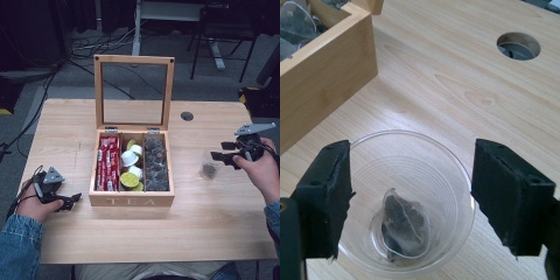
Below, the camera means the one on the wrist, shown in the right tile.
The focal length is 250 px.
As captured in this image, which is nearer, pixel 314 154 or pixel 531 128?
pixel 314 154

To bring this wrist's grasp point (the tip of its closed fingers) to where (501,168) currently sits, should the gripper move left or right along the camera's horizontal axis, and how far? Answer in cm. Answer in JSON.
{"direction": "right", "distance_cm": 3.0}

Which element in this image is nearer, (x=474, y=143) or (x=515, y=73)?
(x=474, y=143)

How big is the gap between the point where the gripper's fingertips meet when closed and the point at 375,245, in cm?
11.0

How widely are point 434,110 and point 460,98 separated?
0.102 ft

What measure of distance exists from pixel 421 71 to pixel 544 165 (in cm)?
15.3

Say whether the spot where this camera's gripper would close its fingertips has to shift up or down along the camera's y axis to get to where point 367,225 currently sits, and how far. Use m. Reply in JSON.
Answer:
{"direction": "down", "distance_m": 0.062}

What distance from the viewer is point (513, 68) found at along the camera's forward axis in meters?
0.295

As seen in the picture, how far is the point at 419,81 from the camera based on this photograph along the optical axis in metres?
0.279

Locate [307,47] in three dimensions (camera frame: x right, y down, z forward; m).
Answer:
(-0.089, -0.073, 0.190)

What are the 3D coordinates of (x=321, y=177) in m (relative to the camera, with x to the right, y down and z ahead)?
(-0.029, 0.011, 0.072)

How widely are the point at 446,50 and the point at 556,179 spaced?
179 millimetres

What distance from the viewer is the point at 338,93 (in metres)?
0.243

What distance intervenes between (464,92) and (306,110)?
6.31 inches

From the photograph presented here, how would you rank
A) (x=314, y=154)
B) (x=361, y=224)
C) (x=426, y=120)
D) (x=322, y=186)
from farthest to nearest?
(x=426, y=120) → (x=314, y=154) → (x=361, y=224) → (x=322, y=186)

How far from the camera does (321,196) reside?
0.067m

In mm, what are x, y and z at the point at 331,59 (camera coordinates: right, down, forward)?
(-76, -69, 211)

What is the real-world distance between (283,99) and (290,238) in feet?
0.546

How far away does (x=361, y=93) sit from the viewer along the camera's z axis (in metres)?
0.265

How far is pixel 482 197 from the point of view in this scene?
0.324 feet

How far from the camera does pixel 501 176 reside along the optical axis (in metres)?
0.085

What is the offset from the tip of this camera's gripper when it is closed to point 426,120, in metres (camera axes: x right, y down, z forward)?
(0.010, -0.025, 0.140)

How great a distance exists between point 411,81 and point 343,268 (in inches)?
7.58

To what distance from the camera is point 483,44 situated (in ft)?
1.026

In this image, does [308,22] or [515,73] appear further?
[515,73]

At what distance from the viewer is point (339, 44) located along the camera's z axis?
0.208m

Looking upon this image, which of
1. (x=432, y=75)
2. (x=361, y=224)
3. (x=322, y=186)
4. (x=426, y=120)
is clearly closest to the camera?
(x=322, y=186)
